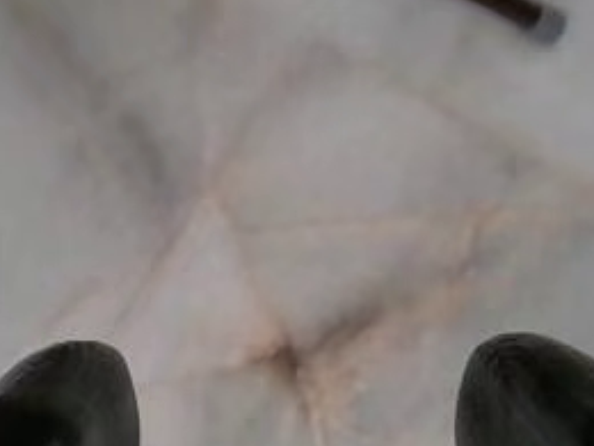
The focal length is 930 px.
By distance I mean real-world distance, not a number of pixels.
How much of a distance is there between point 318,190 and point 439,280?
115mm

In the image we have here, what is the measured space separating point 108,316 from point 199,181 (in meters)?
0.130

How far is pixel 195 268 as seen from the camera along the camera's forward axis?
724mm

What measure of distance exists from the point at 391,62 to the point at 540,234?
0.176m

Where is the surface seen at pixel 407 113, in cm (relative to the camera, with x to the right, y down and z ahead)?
(8.3, -8.2, 73.2)

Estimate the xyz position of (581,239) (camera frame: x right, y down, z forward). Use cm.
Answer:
(20.5, 1.3, 69.2)

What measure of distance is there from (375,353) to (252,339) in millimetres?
94

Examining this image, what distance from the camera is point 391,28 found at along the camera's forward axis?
0.751 metres

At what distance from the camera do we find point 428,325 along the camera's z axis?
68.9 cm

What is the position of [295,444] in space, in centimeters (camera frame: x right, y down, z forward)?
(-0.2, 16.5, 67.9)

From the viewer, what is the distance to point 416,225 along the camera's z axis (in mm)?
709

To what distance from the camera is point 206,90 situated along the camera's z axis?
762 mm

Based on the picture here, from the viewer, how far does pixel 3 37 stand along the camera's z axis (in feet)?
2.697

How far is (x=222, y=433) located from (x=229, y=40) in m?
0.318

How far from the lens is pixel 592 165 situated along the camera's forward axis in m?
0.705

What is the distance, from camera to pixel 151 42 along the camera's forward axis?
78.6 centimetres

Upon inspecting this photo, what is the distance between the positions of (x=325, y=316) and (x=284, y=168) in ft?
0.401

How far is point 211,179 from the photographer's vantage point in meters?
0.741
